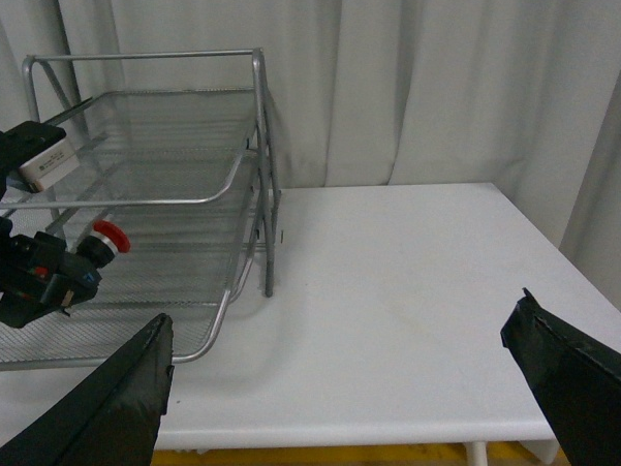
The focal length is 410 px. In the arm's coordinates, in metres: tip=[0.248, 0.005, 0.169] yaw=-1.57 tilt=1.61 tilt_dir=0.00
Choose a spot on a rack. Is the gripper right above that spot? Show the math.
Rack: pixel (264, 126)
Spot straight below the gripper: below the image
Error right in the image ≈ -0.044 m
Error up in the image ≈ 0.392 m
Image right, in the arm's axes = (cos(yaw), sin(yaw)) = (cos(-1.57), sin(-1.57)) = (0.001, -1.000)
Image up, in the arm's axes = (-sin(yaw), cos(yaw)) = (1.000, 0.001)
Move = error right × image right + error up × image up = -0.044 × (0.001, -1.000) + 0.392 × (1.000, 0.001) = (0.392, 0.044) m
Target = tip + move = (0.248, 0.005) + (0.392, 0.044) = (0.640, 0.049) m
Length of the move = √(0.392² + 0.044²) = 0.394 m
Lined up (within 0.02 m)? 0.394 ≥ 0.02, so no
